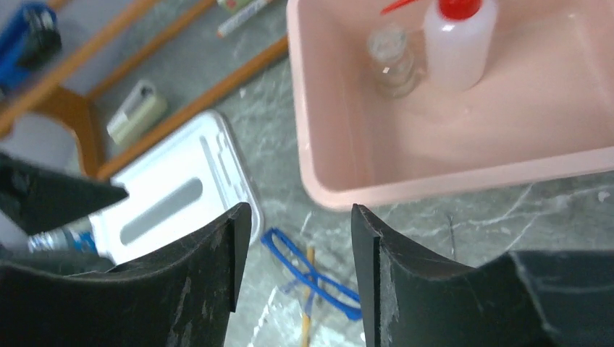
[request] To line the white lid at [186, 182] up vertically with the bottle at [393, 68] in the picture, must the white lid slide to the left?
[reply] no
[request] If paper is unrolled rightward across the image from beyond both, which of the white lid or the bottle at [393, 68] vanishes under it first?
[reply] the white lid
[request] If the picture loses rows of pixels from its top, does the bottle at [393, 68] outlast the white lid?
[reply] no
